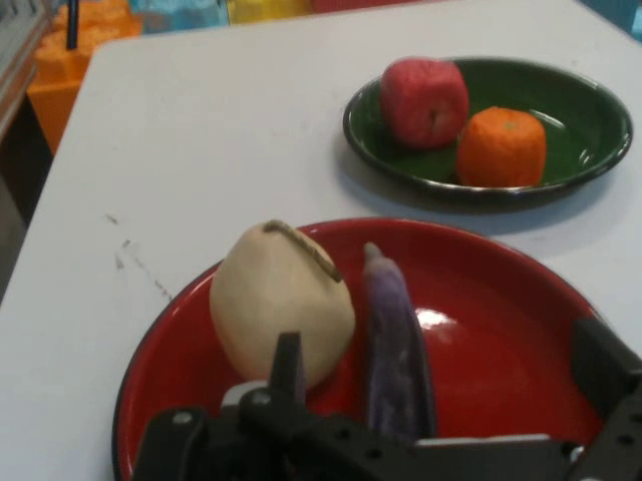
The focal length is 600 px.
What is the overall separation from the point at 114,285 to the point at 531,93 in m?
0.390

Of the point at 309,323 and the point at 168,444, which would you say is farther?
the point at 309,323

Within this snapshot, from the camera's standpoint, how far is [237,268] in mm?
289

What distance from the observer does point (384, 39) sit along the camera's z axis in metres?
0.710

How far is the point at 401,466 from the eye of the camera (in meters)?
0.102

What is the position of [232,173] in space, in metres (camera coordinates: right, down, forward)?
(-0.074, -0.055, 0.502)

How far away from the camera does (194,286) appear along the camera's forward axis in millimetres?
346

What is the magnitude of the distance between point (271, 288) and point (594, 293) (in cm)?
21.0

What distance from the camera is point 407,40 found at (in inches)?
27.79

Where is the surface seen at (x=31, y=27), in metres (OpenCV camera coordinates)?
(-0.484, -0.355, 1.021)

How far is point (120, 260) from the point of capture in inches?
16.67

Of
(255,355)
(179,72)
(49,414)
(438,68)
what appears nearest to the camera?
(255,355)

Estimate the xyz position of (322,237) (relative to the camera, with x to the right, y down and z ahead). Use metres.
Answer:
(0.000, -0.001, 0.378)

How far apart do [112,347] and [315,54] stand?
44.4cm

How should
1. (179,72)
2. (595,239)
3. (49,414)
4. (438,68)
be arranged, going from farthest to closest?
(179,72), (438,68), (595,239), (49,414)

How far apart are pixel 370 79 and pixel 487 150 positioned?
23.5 cm

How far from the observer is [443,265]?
1.216ft

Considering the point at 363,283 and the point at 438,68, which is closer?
the point at 363,283

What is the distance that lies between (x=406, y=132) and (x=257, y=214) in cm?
14.0

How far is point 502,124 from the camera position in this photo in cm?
43.5

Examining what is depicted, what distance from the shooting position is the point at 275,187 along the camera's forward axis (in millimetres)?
481

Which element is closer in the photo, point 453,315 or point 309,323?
point 309,323

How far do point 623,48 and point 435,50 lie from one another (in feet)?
0.641
